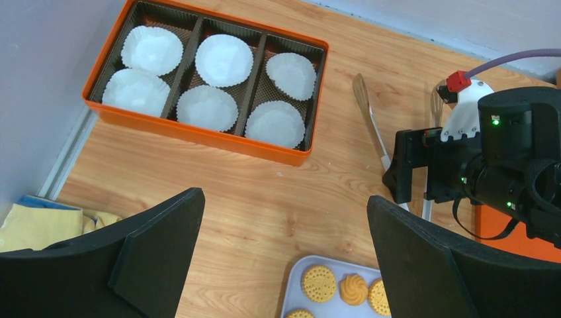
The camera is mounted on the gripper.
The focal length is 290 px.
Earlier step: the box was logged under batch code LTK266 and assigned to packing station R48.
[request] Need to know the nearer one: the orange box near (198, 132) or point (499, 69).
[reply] The orange box near (198, 132)
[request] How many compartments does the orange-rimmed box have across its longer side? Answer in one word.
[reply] Three
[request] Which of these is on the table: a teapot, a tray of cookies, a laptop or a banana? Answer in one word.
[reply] Cookies
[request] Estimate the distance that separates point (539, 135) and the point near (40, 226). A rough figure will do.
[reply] 53 centimetres
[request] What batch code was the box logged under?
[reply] Batch code LTK266
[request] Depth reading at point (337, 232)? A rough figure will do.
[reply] 43 centimetres
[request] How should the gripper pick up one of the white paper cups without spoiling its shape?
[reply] Pinch it lightly by the rim so the thin fluted paper doesn't get crushed.
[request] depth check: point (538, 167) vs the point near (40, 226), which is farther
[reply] The point near (40, 226)
